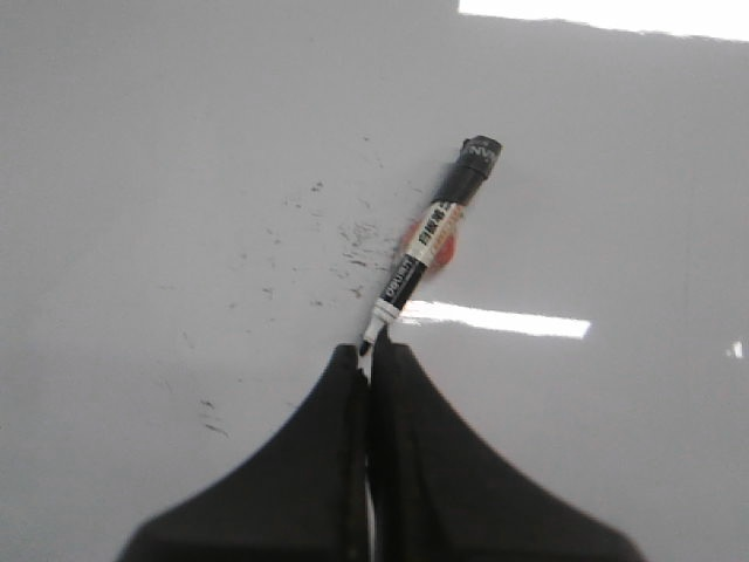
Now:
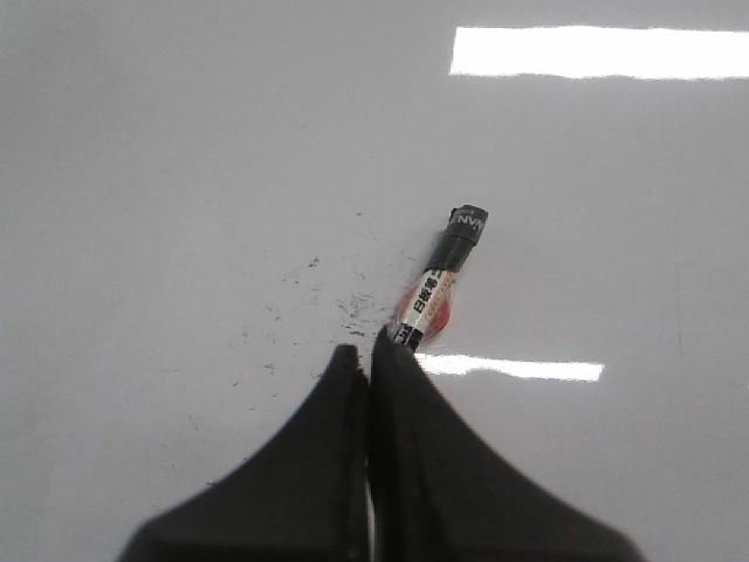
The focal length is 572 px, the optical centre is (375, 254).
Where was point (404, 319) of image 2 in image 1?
[408, 250]
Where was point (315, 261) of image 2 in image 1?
[318, 185]
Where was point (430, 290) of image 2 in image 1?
[436, 223]
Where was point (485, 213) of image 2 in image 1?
[499, 146]
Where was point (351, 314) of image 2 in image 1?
[353, 243]
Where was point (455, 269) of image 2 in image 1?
[464, 203]
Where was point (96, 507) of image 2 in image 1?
[88, 419]
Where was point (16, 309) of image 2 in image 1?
[7, 217]
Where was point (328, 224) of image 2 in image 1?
[334, 148]
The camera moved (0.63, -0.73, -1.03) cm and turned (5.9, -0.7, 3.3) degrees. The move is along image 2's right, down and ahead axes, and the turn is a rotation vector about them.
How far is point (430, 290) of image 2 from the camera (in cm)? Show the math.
Same point in image 1: (436, 223)
Lens distortion: small
Without the rotation = (436, 223) rotated by (-5.9, 0.7, -3.3) degrees = (443, 278)
Parallax in x = 443 - 430 = 13 px
Pixels from centre = 443 - 375 = 68 px
Depth = (focal length * move right - pixels from centre * move ahead) / parallax = (572 * 0.63 - 68 * (-1.03)) / 13 = (360.36 - (-70.04)) / 13 = 430.4 / 13 = 33.1 cm
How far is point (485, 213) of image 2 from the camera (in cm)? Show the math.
Same point in image 1: (499, 146)
Lens distortion: small
Without the rotation = (499, 146) rotated by (-5.9, 0.7, -3.3) degrees = (500, 199)
Parallax in x = 500 - 485 = 15 px
Pixels from centre = 500 - 375 = 125 px
Depth = (focal length * move right - pixels from centre * move ahead) / parallax = (572 * 0.63 - 125 * (-1.03)) / 15 = (360.36 - (-128.75)) / 15 = 489.11 / 15 = 32.6 cm
